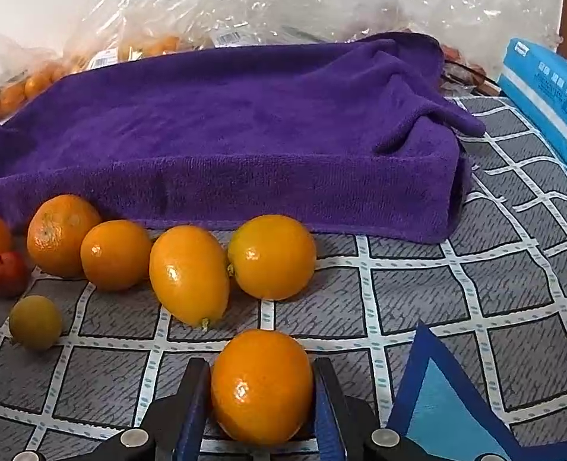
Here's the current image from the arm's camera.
From where the picture was taken, the patterned bed cover near x=519, y=287 is about 13 cm away.
Between the spot at x=271, y=131 and the spot at x=457, y=96, the object deeper in the scene is the spot at x=457, y=96.
The vector from the spot at x=271, y=131 to the patterned bed cover near x=519, y=287 has a length of 18 cm.
The distance between the lens and the spot at x=75, y=184 is 17 cm.
Going straight from the spot at x=230, y=80 to the spot at x=88, y=109 covers 14 cm.
In camera coordinates, the spot at x=426, y=395 has a depth of 11 cm.
The distance between the camera and the spot at x=230, y=80 comes out to 32 cm.
The distance from the camera to the spot at x=88, y=109 is 30 cm.
